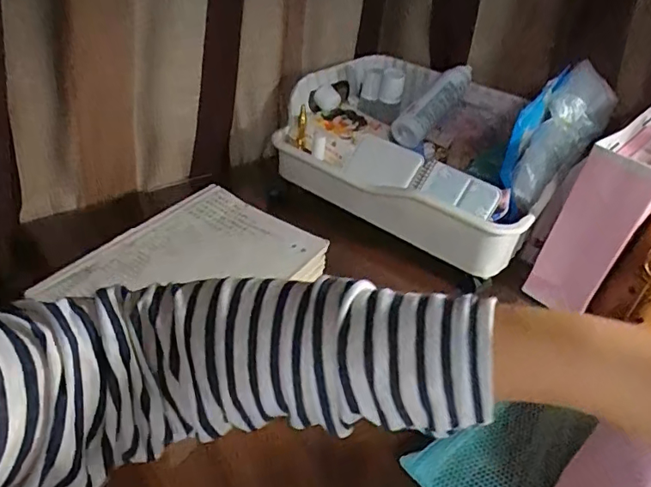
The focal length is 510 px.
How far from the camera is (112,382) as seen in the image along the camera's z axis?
9.79 inches

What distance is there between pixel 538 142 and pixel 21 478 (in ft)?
1.940

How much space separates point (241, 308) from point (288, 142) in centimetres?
49.9

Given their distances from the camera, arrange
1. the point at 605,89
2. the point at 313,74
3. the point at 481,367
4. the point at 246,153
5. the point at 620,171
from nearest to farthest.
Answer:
1. the point at 481,367
2. the point at 620,171
3. the point at 605,89
4. the point at 313,74
5. the point at 246,153

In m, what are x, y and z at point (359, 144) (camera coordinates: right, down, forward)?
(0.045, -0.131, 0.680)

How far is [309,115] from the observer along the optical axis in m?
0.721

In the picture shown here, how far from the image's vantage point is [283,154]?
719 millimetres

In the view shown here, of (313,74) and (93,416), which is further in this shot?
(313,74)

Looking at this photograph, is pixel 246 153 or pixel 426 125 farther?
pixel 246 153

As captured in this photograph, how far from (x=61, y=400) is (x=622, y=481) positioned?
30.4 cm

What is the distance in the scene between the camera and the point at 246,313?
0.254m

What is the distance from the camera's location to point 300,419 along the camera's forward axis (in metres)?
0.277

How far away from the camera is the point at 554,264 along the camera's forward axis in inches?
23.15

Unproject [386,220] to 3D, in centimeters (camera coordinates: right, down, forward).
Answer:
(7.7, -2.9, 64.6)

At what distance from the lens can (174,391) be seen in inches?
10.11

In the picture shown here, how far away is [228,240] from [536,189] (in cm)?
37.3

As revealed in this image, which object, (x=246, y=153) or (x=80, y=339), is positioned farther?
(x=246, y=153)

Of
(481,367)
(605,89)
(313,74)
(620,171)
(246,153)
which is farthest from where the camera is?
(246,153)

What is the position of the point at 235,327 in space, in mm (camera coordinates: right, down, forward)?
(-44, 41, 250)

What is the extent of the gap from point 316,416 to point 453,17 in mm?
671

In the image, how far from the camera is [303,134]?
2.381 feet

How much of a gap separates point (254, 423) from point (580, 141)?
1.749 ft

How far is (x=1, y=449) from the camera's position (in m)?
0.210
